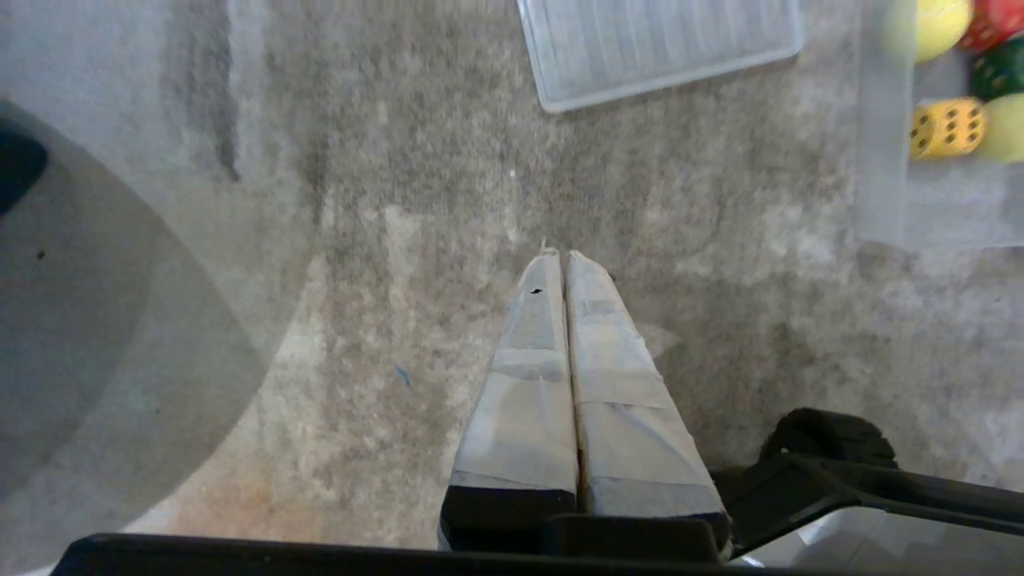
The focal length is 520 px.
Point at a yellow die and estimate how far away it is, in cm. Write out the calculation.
Pixel: (946, 129)
Edge pixels: (943, 100), (949, 156)
Apparent span = √((949 - 943)² + (156 - 100)²) = 56 px
True span ≈ 5.3 cm
Distance = focal length × true span / apparent span = 520 × 5.3 / 56 = 49.2 cm
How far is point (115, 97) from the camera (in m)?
0.54
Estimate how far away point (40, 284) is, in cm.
56.7
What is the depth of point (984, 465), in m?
0.59
